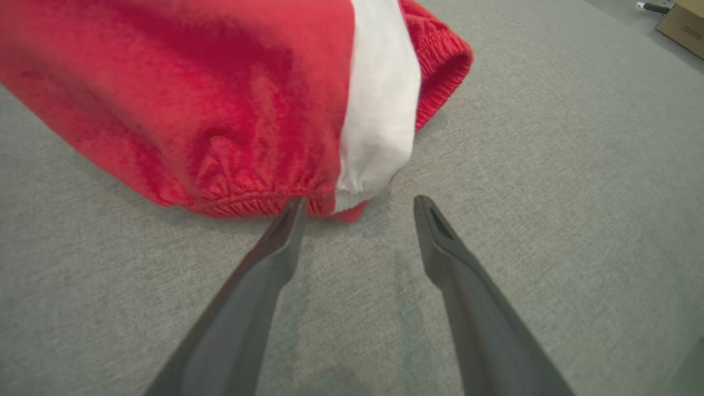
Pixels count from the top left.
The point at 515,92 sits 22.3 centimeters from the camera.
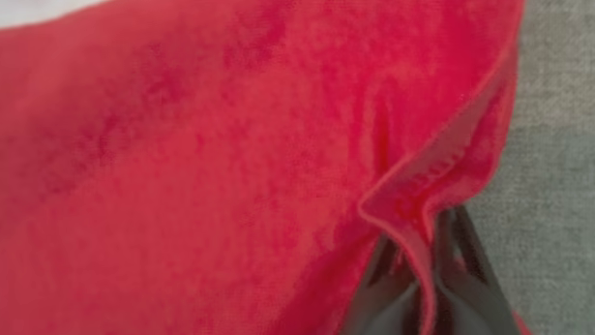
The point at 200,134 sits 10.2 centimeters from the camera.
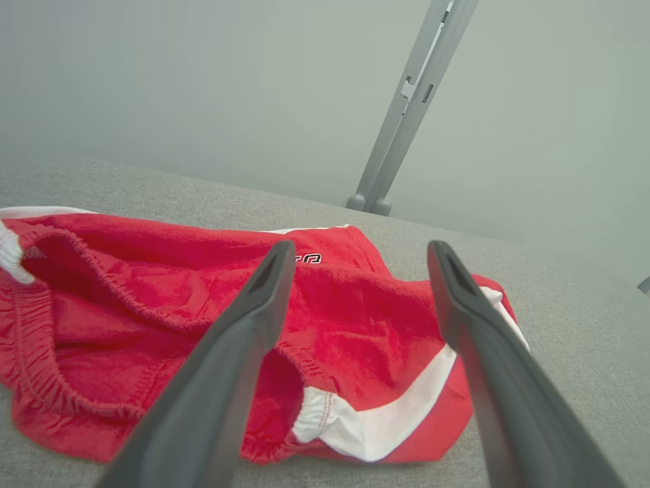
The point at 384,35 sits 54.6 centimeters from the camera.
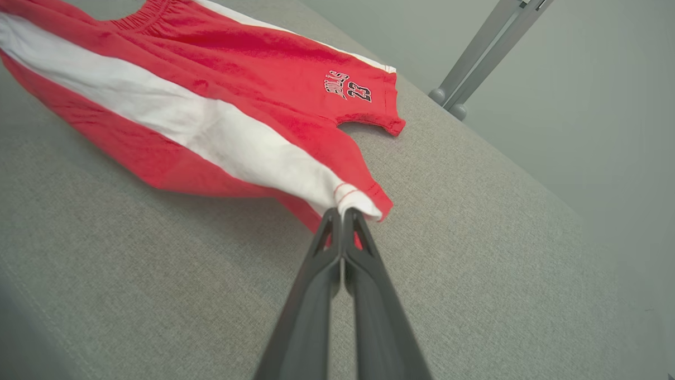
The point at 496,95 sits 62.8 centimeters from the camera.
